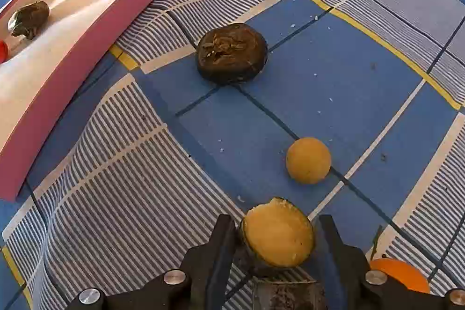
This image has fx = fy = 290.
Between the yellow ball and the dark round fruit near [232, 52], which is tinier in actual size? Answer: yellow ball
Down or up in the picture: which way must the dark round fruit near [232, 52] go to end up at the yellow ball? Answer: down
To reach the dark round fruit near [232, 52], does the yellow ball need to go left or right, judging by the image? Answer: left
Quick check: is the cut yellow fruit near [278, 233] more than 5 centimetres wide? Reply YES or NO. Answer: NO.
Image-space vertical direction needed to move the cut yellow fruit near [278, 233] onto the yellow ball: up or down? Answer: up
